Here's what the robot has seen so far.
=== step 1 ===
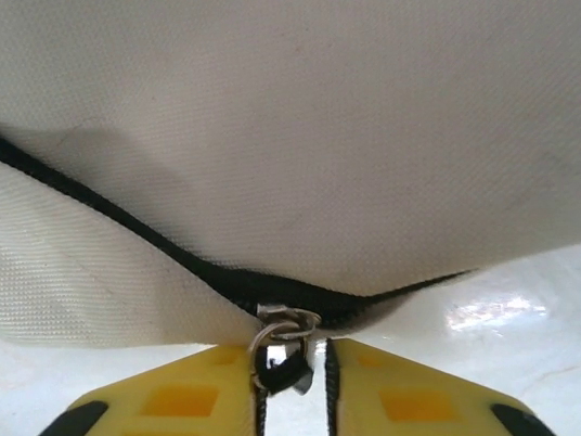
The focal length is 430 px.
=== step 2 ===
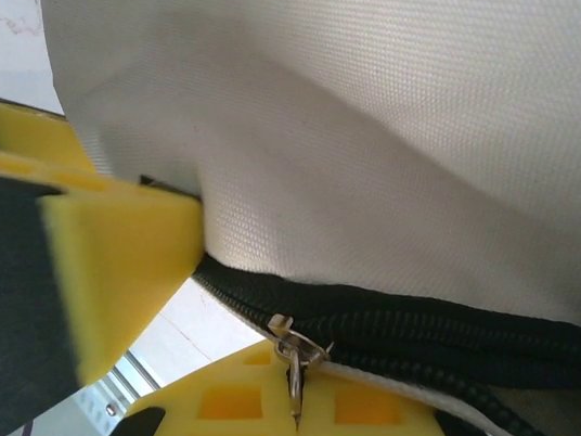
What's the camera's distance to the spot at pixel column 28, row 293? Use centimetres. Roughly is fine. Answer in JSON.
{"answer_cm": 7}
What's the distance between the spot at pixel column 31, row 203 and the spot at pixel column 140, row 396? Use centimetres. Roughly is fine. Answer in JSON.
{"answer_cm": 28}
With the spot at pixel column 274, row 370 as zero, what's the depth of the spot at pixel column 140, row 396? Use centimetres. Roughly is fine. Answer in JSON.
{"answer_cm": 23}
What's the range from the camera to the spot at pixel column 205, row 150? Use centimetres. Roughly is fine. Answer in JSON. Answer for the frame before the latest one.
{"answer_cm": 9}
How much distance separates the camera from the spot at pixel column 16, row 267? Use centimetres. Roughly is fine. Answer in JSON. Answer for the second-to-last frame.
{"answer_cm": 9}
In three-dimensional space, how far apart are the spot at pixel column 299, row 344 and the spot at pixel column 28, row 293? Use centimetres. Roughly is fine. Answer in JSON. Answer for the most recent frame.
{"answer_cm": 5}
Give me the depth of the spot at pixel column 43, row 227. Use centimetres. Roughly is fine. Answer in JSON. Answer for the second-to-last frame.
{"answer_cm": 9}
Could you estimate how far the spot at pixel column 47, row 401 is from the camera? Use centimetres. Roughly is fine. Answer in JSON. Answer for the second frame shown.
{"answer_cm": 8}
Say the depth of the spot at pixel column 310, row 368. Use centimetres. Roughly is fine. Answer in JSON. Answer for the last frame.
{"answer_cm": 8}
